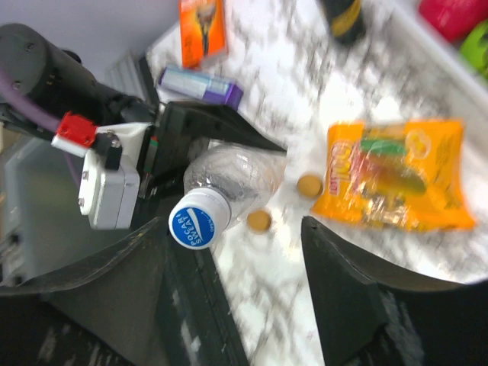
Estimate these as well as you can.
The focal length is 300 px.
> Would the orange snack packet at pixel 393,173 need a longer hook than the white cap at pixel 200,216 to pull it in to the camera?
yes
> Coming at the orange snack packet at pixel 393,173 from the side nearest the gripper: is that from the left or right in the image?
left
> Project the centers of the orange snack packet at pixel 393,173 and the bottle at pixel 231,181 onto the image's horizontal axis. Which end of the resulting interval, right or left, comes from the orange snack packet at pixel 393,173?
right
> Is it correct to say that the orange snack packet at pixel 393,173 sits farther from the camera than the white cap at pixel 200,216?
yes
